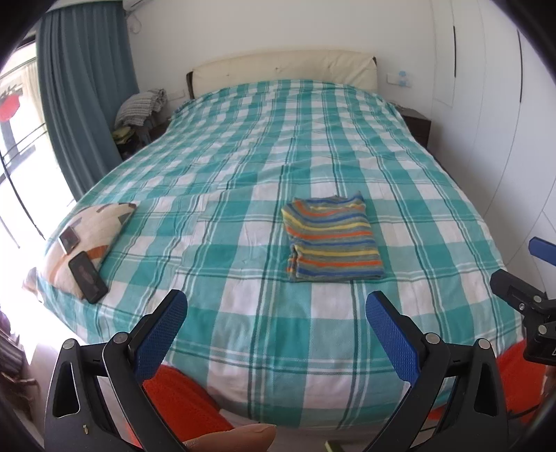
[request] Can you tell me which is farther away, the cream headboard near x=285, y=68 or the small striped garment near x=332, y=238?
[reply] cream headboard
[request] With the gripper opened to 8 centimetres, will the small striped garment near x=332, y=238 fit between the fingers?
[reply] no
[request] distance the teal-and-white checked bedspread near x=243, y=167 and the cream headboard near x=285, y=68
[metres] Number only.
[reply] 1.292
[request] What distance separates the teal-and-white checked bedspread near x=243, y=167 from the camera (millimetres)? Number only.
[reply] 776
